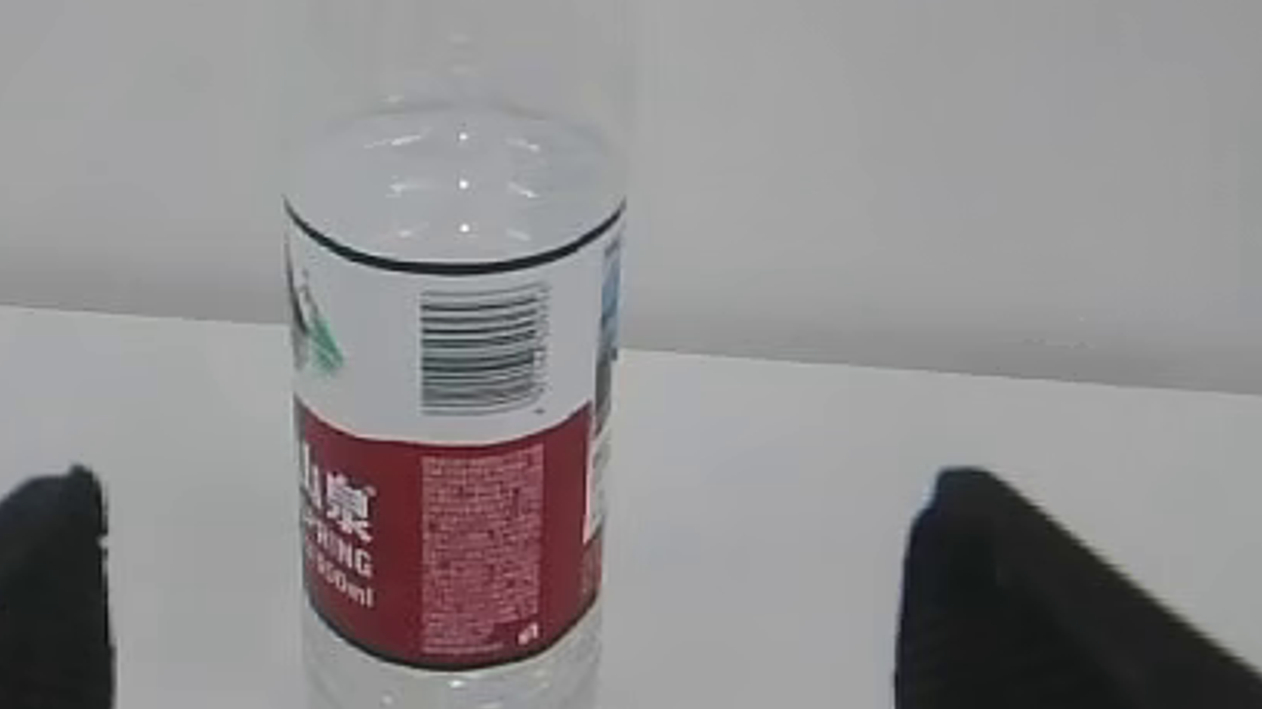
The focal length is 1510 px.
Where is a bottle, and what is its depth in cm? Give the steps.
Position in the image: (458, 60)
Edges: (288, 182), (624, 192)
Size in the image = √((624 - 288)² + (192 - 182)²) = 336 px
Real size ≈ 5.9 cm
Depth = focal length × real size / size in the image = 1510 × 5.9 / 336 = 26.5 cm
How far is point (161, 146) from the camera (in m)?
0.472
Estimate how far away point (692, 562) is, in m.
0.375
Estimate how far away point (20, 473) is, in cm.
40.1
